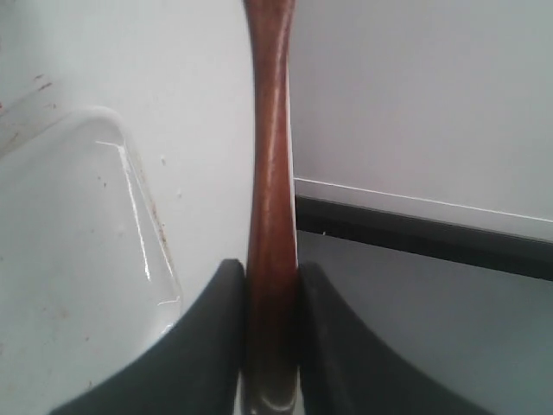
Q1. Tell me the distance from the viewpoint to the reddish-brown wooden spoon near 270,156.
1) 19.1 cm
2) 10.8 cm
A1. 2

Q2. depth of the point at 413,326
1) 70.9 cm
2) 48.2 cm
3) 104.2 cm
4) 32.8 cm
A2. 3

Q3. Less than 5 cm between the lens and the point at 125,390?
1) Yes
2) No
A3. 2

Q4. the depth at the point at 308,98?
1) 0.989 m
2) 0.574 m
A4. 1

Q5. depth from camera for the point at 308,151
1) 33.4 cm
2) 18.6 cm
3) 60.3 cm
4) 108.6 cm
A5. 4

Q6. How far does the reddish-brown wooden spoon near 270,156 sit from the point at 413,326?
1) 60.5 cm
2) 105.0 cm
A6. 2

